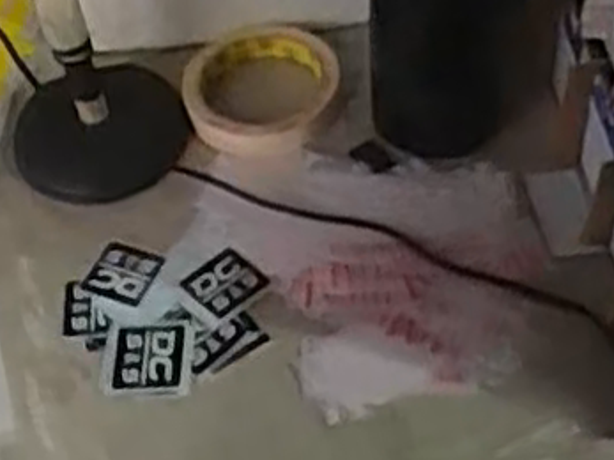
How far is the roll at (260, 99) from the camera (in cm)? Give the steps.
Edge pixels: (180, 91), (338, 91)
Real size ≈ 9.8 cm
Size in pixels = 338 - 180 = 158 px
Focal length ≈ 1220 px
Depth = focal length · real size / size in pixels = 1220 · 9.8 / 158 = 75.7 cm
